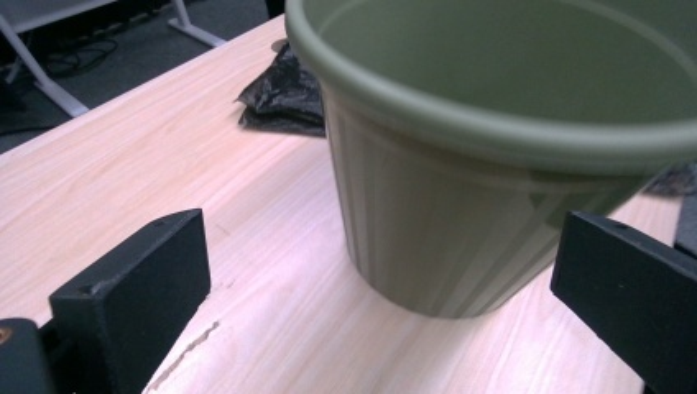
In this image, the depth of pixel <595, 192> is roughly 13 cm.
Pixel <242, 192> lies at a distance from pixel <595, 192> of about 30 cm.
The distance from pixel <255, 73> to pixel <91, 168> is 23 cm.
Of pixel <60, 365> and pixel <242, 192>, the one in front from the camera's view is pixel <60, 365>.
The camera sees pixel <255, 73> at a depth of 49 cm.
